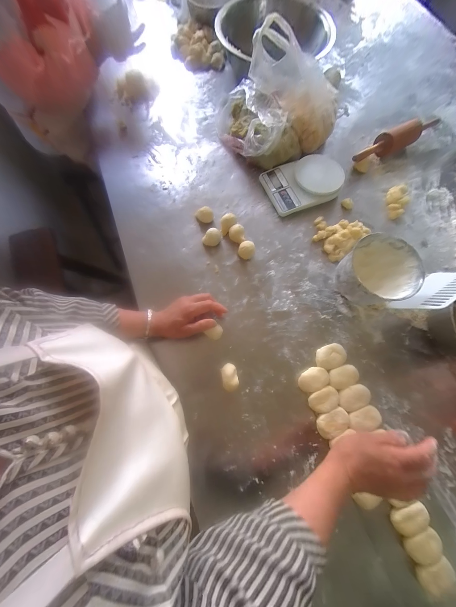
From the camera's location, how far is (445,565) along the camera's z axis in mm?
355

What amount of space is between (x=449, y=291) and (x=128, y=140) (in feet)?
2.994

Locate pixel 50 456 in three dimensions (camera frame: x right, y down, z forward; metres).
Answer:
(-0.137, 0.118, 0.159)

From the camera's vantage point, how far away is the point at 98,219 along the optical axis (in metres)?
0.998

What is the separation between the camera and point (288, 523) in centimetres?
27.3

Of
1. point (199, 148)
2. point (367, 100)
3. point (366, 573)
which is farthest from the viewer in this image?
point (367, 100)

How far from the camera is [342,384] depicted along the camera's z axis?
1.439ft

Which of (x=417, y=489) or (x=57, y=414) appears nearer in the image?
(x=57, y=414)

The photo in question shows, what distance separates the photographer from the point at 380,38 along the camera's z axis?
0.775 metres

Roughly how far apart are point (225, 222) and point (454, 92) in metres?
0.987

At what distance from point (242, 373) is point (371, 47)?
1.263m

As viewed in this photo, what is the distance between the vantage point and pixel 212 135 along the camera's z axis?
2.067ft

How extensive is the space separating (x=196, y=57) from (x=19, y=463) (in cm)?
111.1

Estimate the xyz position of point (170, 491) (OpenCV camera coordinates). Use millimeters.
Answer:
(-57, 188, 206)

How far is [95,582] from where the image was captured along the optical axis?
13.5 centimetres

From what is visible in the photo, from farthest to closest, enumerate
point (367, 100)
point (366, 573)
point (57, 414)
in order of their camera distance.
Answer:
1. point (367, 100)
2. point (366, 573)
3. point (57, 414)

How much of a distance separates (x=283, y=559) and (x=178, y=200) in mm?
705

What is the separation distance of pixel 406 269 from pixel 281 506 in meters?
0.517

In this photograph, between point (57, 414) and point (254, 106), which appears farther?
point (254, 106)

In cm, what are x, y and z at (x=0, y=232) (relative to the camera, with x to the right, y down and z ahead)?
(-101.8, -31.7, 92.0)

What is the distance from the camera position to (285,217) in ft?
1.845

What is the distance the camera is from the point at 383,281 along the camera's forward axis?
48.3 centimetres

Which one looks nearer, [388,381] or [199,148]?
[388,381]
